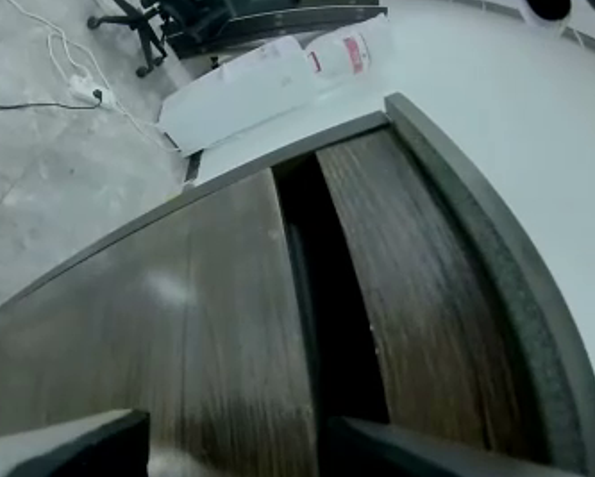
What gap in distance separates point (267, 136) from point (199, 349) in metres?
1.317

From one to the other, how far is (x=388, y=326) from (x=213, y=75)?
1.530m

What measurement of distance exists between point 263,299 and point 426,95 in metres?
1.316

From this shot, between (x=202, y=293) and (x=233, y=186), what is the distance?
0.067 metres

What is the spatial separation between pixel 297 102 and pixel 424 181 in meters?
1.354

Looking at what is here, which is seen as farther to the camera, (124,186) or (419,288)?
(124,186)

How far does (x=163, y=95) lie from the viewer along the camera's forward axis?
144.3 centimetres

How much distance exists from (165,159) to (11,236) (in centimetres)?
89.0

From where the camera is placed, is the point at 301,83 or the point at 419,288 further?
the point at 301,83

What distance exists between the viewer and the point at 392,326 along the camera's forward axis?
98 mm

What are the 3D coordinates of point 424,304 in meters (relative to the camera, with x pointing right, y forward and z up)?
(0.049, 0.099, -0.023)

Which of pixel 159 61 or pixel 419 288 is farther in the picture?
pixel 159 61

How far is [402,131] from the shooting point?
0.152m

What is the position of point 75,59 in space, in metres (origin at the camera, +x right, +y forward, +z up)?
(-0.844, 0.797, 0.791)

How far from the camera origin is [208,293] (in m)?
0.114

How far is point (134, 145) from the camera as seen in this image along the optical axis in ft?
3.435

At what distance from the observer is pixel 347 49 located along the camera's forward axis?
1.193m

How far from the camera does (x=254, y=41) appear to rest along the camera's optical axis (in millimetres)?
1886

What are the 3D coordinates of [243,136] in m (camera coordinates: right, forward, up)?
(-0.265, 1.387, 0.542)

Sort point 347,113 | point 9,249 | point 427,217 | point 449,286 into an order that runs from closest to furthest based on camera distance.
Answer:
point 449,286 < point 427,217 < point 9,249 < point 347,113

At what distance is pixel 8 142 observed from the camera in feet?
1.554

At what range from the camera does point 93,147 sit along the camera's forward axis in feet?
2.641

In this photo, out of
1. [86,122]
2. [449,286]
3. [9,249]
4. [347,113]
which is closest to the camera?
[449,286]
